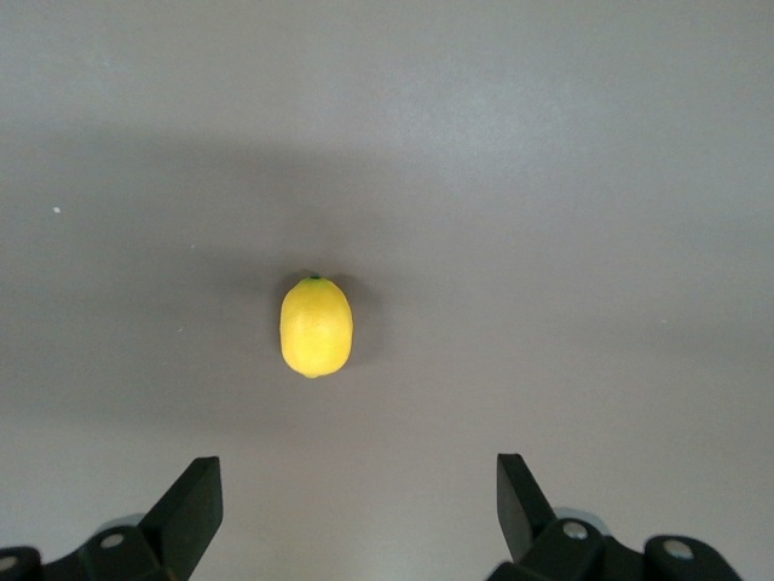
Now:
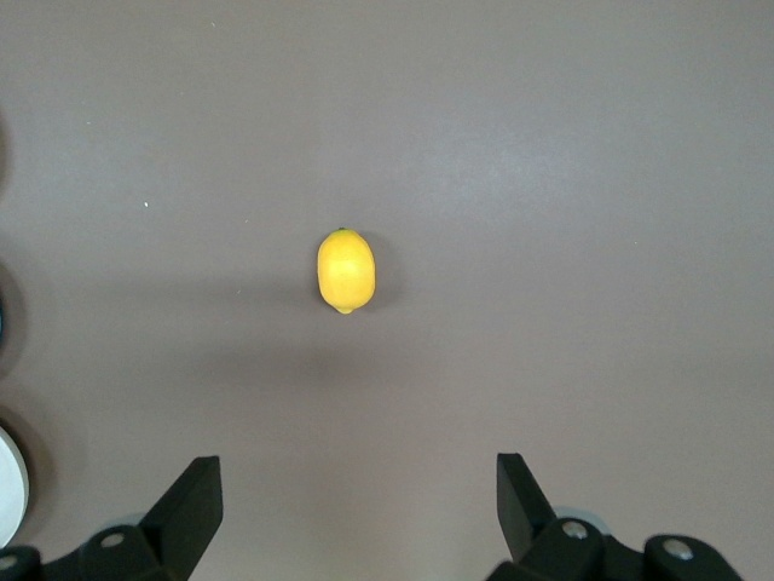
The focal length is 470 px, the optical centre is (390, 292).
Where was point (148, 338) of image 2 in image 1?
[64, 371]
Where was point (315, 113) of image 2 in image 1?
[290, 115]
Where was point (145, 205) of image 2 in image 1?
[56, 210]
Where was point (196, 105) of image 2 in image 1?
[126, 85]
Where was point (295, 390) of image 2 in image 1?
[246, 442]
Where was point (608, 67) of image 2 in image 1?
[679, 103]
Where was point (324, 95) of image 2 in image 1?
[305, 92]
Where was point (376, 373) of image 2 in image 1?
[343, 432]
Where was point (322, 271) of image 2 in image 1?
[285, 333]
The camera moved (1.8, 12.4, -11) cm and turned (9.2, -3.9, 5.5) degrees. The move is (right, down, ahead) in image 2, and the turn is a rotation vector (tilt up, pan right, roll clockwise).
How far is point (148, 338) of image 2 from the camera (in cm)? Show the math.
Same point in image 1: (64, 371)
Lens distortion: small
With the camera's turn undone = (64, 371) rotated by (-9.2, 3.9, -5.5) degrees = (108, 476)
Disparity in y = 476 - 338 = 138 px
Pixels from centre = 476 - 292 = 184 px
Depth = (focal length · move down - pixels from centre · move ahead) / disparity = (470 · 12.4 - 184 · (-11)) / 138 = (5828 - (-2024)) / 138 = 7852 / 138 = 56.9 cm
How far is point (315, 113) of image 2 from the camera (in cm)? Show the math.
Same point in image 1: (290, 115)
Lens distortion: small
With the camera's turn undone = (290, 115) rotated by (-9.2, 3.9, -5.5) degrees = (315, 207)
Disparity in y = 207 - 113 = 94 px
Pixels from centre = 207 - 292 = -85 px
Depth = (focal length · move down - pixels from centre · move ahead) / disparity = (470 · 12.4 - (-85) · (-11)) / 94 = (5828 - 935) / 94 = 4893 / 94 = 52.1 cm
